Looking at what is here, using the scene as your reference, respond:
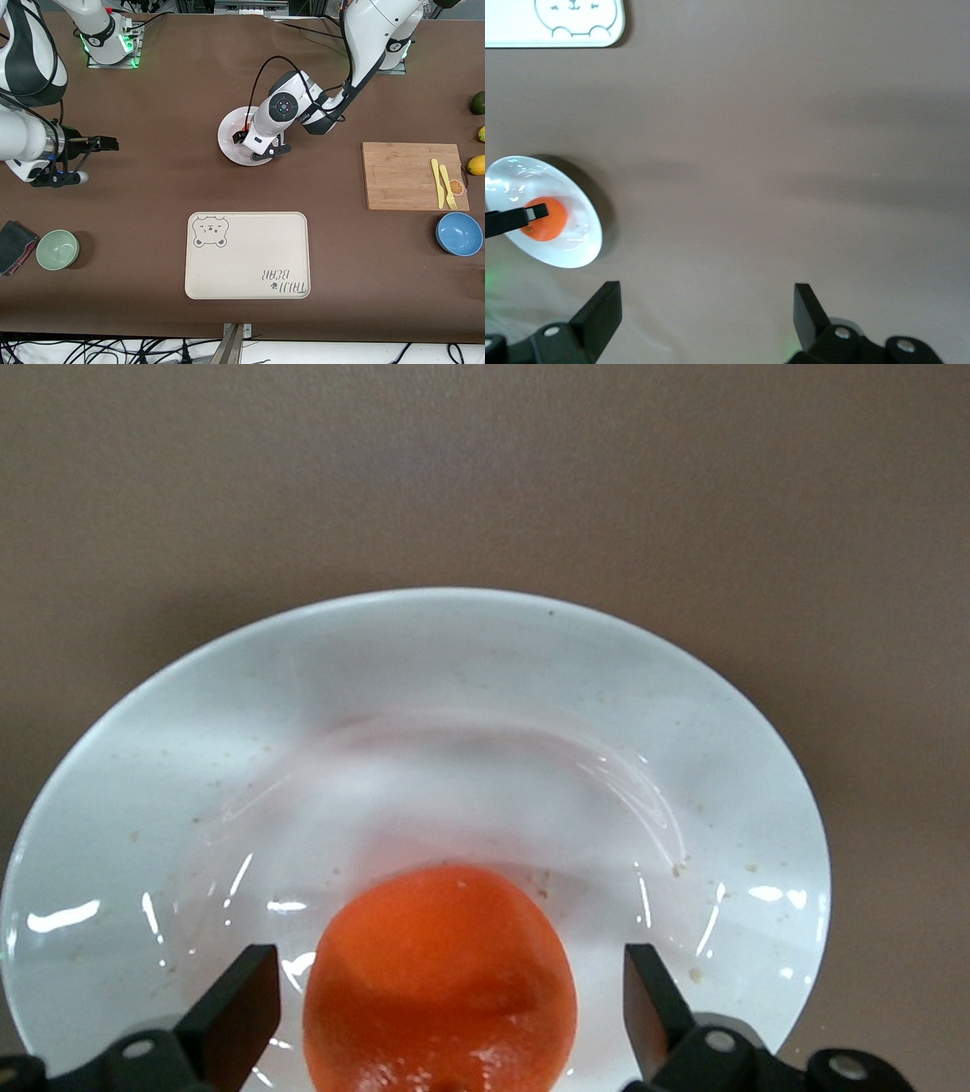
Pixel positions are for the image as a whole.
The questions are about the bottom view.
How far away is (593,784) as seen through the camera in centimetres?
17.4

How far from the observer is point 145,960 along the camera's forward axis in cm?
16.6

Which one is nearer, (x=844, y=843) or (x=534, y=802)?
(x=534, y=802)

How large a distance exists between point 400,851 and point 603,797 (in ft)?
0.21

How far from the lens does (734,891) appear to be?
18.1 cm

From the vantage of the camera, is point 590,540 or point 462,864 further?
point 462,864

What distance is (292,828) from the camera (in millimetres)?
166

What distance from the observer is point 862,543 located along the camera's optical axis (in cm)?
16.5

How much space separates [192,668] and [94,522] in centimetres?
5.1

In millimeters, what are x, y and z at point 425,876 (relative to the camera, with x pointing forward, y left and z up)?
(161, 18, -39)

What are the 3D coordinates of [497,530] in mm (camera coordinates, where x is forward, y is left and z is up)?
(152, -2, 53)

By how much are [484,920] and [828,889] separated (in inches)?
4.02

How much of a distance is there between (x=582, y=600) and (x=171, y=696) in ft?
0.35

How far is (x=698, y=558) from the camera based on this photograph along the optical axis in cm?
16.2

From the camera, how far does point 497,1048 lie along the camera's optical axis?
0.441 ft

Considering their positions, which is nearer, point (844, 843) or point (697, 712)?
point (697, 712)

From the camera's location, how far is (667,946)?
7.76 inches
